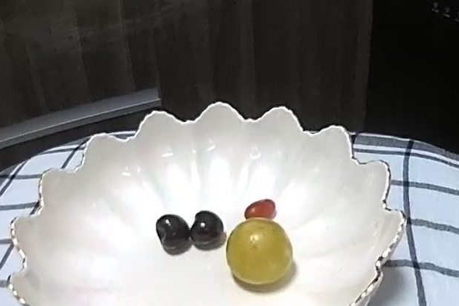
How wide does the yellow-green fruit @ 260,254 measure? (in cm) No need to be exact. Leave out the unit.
5
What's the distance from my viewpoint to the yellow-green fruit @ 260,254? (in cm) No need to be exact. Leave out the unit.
31
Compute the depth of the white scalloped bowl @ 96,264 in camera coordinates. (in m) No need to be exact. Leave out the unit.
0.34
